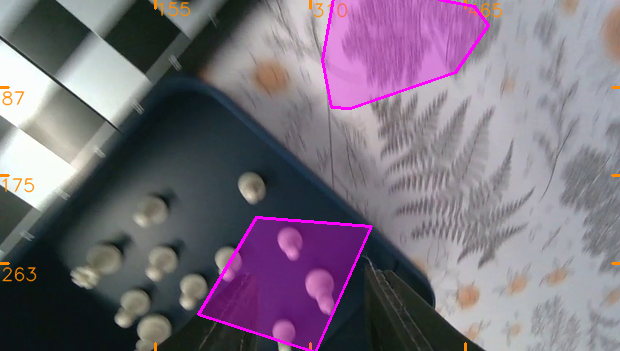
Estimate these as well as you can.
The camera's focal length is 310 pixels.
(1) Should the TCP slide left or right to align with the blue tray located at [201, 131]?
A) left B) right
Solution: A
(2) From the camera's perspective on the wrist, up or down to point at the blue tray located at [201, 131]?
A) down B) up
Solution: B
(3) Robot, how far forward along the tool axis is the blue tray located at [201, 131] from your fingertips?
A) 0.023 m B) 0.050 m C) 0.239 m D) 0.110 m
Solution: D
